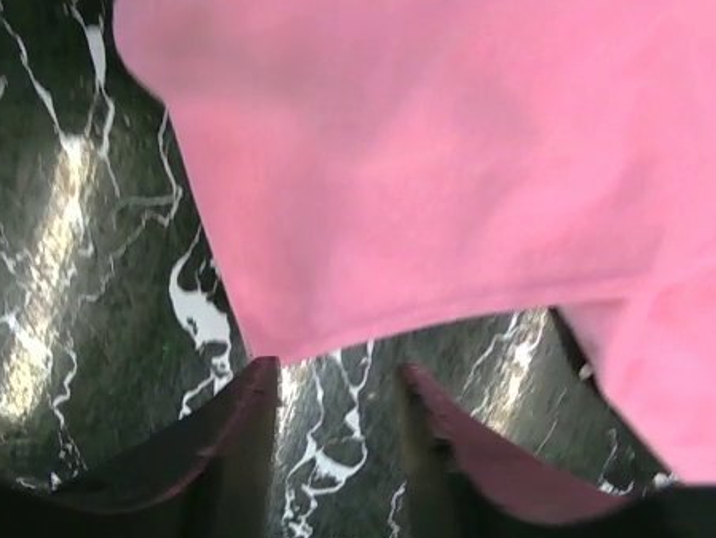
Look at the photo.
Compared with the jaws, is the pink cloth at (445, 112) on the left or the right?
right
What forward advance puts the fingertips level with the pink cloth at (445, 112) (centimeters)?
9.4
